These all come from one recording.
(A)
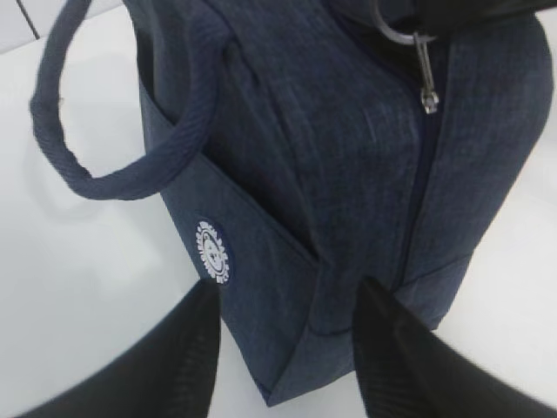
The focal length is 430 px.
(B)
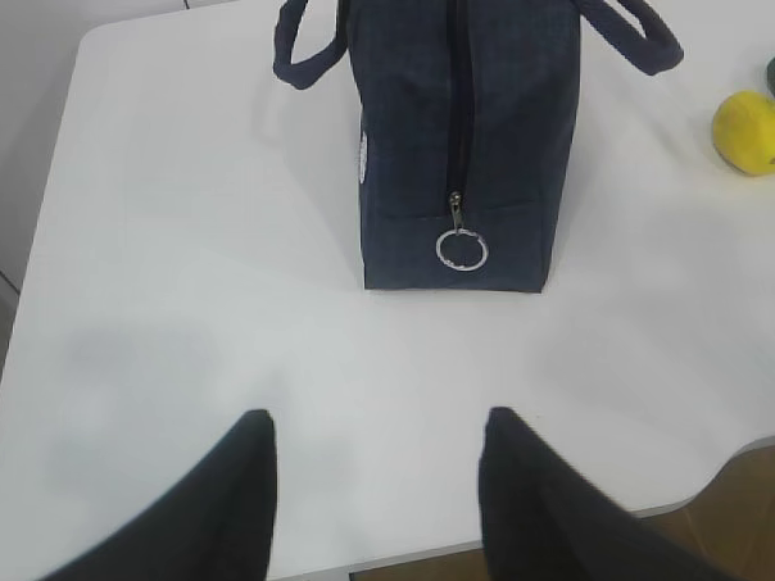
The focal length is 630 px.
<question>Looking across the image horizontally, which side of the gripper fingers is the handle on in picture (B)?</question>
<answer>right</answer>
